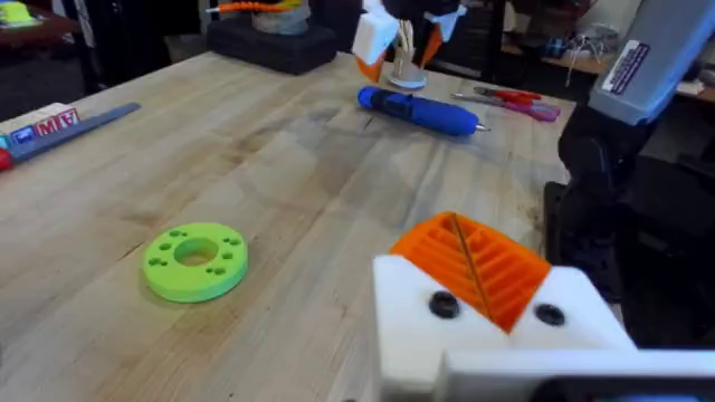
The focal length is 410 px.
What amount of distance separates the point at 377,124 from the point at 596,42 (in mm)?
1846

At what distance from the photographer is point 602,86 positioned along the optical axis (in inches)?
15.02

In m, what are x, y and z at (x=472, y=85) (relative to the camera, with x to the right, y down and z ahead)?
(0.250, -0.254, 0.863)

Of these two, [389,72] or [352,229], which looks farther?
[389,72]

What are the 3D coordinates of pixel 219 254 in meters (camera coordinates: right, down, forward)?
(-0.121, 0.044, 0.365)

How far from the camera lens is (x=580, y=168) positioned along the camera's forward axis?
1.353 ft

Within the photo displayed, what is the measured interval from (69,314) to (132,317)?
0.159 feet

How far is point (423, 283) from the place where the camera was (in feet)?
0.395

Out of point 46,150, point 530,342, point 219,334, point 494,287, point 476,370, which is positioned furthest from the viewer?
point 46,150

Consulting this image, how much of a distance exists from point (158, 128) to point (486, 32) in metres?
1.373

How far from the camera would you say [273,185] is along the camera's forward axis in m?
0.494

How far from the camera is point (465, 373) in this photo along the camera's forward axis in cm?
7.9

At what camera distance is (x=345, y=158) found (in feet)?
1.865

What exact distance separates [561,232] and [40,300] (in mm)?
505

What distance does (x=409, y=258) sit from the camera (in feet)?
0.444

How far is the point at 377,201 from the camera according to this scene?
49.1cm

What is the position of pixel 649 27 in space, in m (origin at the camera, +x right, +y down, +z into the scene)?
(0.249, -0.150, 0.343)

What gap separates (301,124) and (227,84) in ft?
0.656

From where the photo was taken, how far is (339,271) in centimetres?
39.1

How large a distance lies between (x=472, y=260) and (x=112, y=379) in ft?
0.905

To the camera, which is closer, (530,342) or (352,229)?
(530,342)

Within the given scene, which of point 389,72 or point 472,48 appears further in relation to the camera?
point 472,48

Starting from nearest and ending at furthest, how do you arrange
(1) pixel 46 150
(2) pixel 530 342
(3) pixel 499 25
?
(2) pixel 530 342, (1) pixel 46 150, (3) pixel 499 25
